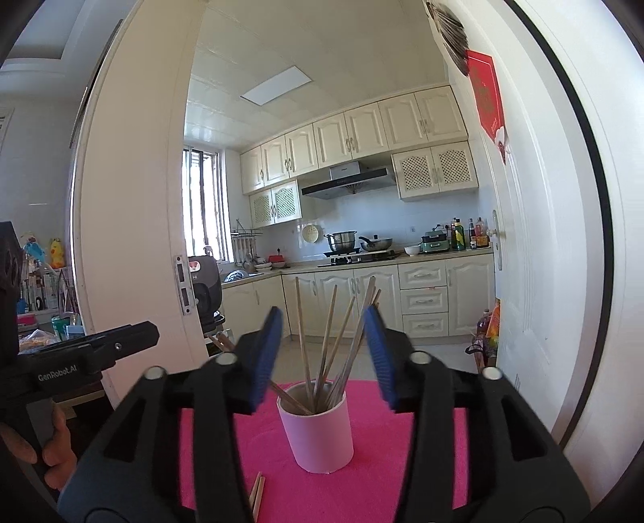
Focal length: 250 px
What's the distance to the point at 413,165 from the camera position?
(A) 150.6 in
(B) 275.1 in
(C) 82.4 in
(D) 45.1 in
C

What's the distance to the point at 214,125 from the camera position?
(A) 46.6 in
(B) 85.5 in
B

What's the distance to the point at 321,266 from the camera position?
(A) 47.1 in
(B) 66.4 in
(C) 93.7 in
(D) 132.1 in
C

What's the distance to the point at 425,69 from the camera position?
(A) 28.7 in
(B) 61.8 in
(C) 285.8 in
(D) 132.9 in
B

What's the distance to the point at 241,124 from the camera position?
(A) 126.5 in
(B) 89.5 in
B

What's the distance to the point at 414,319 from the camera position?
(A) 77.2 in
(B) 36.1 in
A

